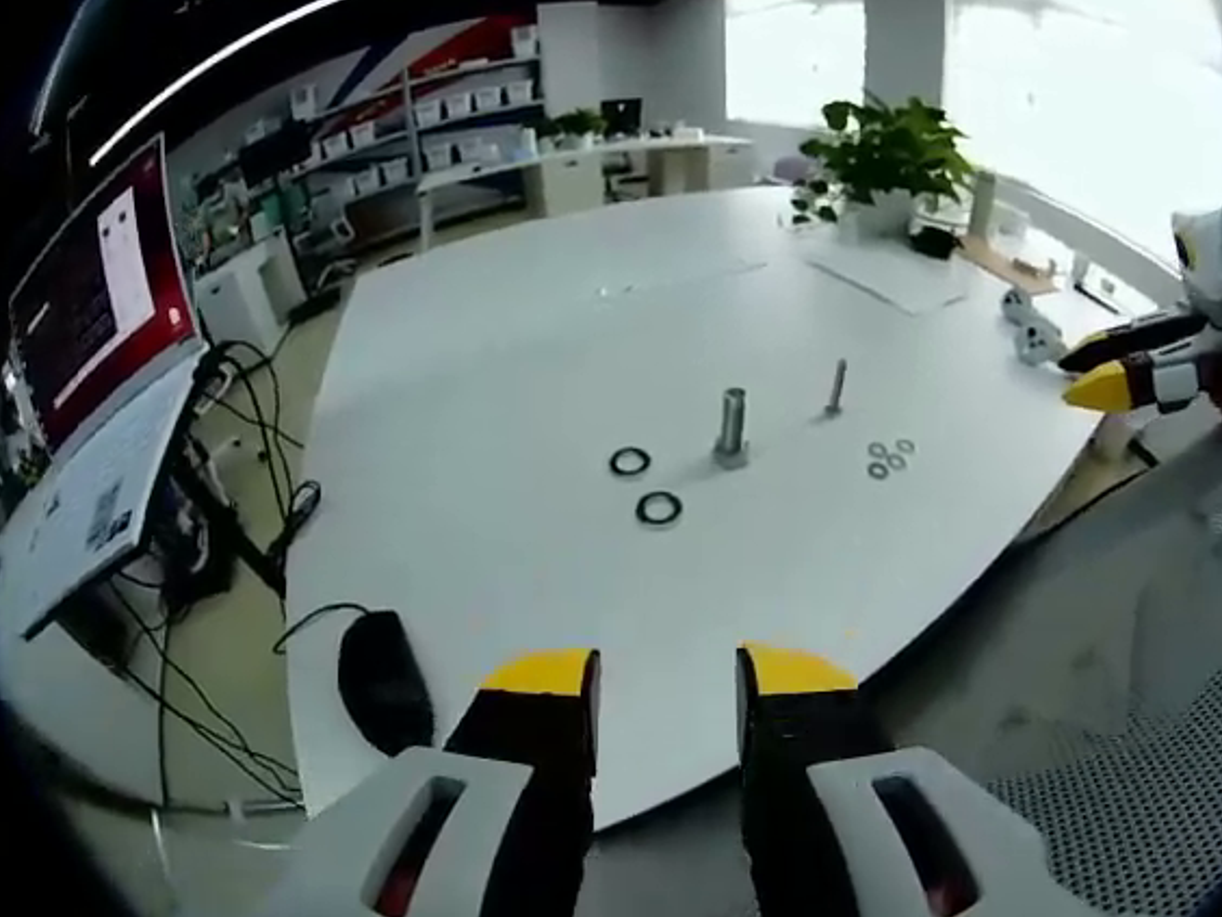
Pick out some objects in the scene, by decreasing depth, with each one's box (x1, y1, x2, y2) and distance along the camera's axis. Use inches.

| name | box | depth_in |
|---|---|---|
| white storage bin | [381, 158, 410, 186] | 152.7 |
| white storage bin | [474, 87, 503, 113] | 149.5 |
| white storage bin | [414, 98, 442, 128] | 141.8 |
| white desk | [416, 134, 752, 251] | 128.7 |
| computer monitor | [600, 98, 644, 134] | 123.3 |
| green potted plant | [793, 93, 975, 241] | 31.3 |
| white desk | [288, 189, 1098, 828] | 16.5 |
| black computer mouse | [338, 609, 435, 757] | 8.9 |

